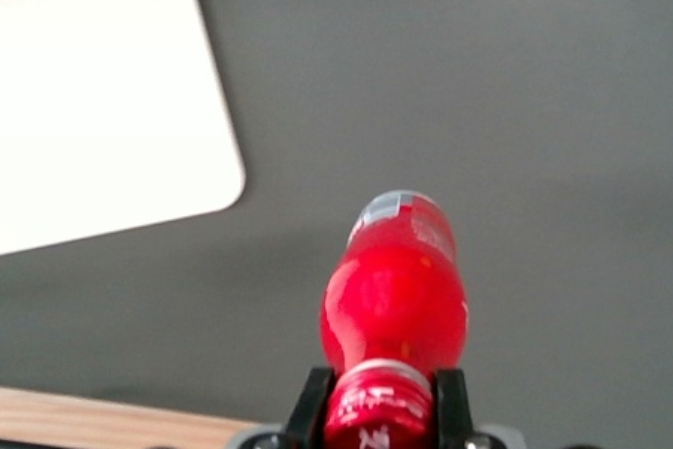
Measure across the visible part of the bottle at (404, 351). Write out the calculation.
Physical size ≈ 4.0 cm
Endpoints: (324, 351), (461, 351)
Size in the image = 461 − 324 = 137 px
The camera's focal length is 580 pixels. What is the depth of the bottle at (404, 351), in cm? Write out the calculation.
Depth = focal length × physical size ÷ size in the image = 580 × 4.0 ÷ 137 = 16.9 cm
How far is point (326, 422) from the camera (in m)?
0.13
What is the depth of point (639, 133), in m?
0.56
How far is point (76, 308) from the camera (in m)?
0.56
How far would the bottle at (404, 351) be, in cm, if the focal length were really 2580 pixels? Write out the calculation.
Depth = focal length × physical size ÷ size in the image = 2580 × 4.0 ÷ 137 = 75.3 cm
